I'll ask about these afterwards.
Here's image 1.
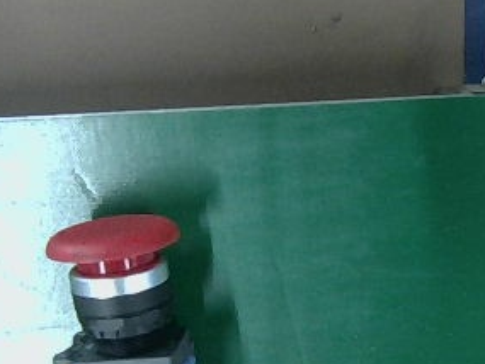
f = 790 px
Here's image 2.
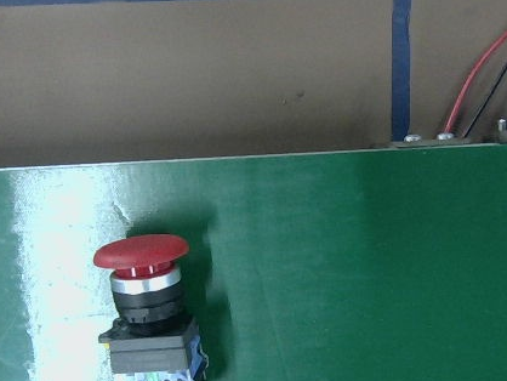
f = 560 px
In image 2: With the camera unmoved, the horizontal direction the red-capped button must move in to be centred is right.
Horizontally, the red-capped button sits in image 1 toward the left.
